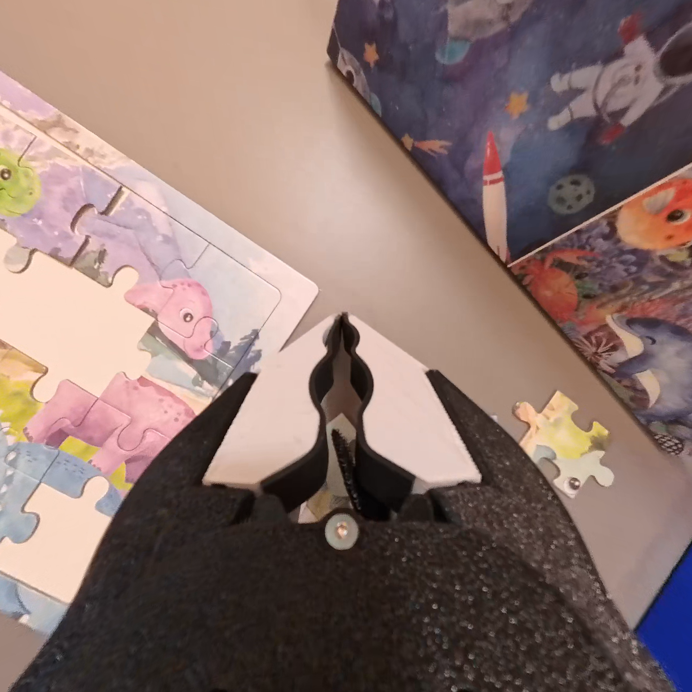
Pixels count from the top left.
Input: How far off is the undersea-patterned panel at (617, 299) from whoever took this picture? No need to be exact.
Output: 14 centimetres
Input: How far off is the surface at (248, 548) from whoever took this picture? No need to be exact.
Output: 5 centimetres
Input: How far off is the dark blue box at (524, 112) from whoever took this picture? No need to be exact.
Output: 12 centimetres
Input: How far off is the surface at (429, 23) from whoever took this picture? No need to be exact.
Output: 12 centimetres
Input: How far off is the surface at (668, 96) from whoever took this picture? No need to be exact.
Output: 9 centimetres
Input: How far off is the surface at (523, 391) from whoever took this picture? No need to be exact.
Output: 17 centimetres
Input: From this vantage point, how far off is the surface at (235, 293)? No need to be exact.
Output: 15 centimetres
